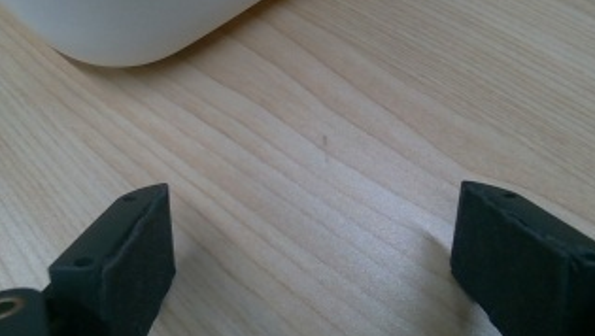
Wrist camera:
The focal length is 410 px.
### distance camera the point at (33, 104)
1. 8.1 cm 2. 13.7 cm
2. 13.7 cm

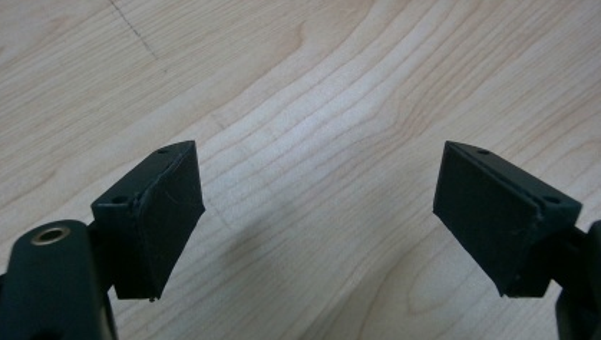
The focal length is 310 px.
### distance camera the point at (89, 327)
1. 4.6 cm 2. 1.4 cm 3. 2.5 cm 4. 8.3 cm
1. 4.6 cm

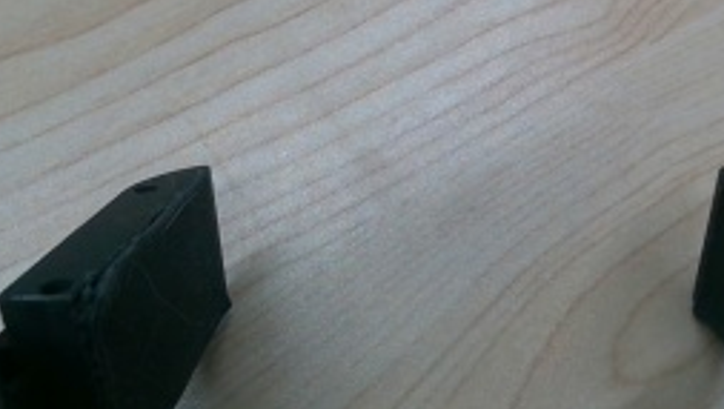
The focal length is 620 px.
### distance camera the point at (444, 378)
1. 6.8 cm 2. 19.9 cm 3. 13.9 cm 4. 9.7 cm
4. 9.7 cm

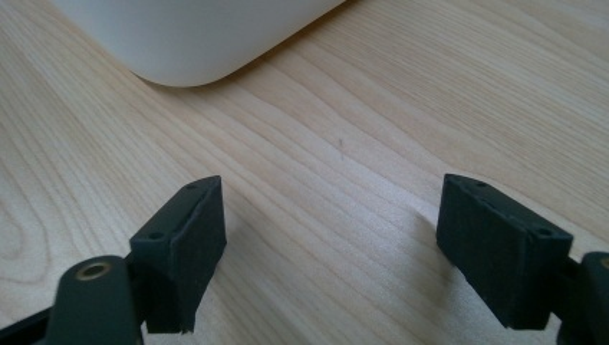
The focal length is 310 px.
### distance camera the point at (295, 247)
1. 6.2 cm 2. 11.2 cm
2. 11.2 cm

